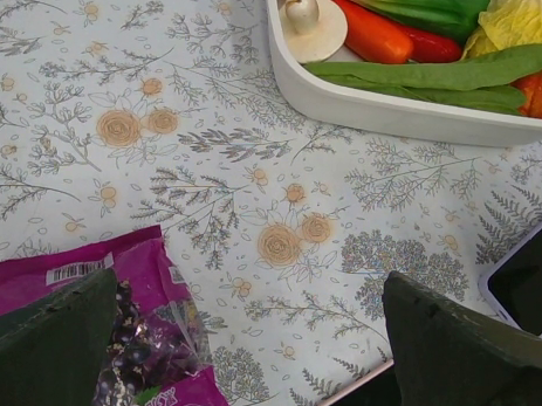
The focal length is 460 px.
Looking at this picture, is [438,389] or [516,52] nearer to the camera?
[438,389]

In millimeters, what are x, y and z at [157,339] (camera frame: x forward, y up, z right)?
(287, -88, -73)

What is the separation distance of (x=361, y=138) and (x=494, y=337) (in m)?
0.405

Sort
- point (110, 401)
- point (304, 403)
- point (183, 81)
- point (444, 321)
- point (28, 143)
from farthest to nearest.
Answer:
1. point (183, 81)
2. point (28, 143)
3. point (304, 403)
4. point (110, 401)
5. point (444, 321)

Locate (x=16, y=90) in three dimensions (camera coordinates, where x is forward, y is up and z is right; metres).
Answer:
(0.407, 0.102, -0.231)

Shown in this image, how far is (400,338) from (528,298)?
39.3 cm

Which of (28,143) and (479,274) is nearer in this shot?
(28,143)

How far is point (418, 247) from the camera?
45.0cm

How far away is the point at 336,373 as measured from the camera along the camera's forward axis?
1.256ft

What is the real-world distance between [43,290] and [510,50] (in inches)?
18.48

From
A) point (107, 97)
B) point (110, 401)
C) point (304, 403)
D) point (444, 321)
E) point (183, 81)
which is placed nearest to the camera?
point (444, 321)

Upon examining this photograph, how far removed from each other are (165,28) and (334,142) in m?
0.210

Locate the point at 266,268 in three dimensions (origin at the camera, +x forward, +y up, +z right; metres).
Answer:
(0.403, -0.058, -0.004)

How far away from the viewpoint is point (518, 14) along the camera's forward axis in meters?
0.479

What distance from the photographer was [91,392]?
0.124 metres

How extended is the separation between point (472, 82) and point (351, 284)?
223mm

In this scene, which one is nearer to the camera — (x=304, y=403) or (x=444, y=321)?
(x=444, y=321)

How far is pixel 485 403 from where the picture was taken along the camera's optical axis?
8.3 centimetres

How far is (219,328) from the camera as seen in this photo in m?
0.373

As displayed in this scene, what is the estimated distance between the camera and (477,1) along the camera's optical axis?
1.655 ft

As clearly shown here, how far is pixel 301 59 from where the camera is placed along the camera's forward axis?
0.459 m

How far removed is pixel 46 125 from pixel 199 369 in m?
0.261

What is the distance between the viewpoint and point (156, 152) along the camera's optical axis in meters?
0.418
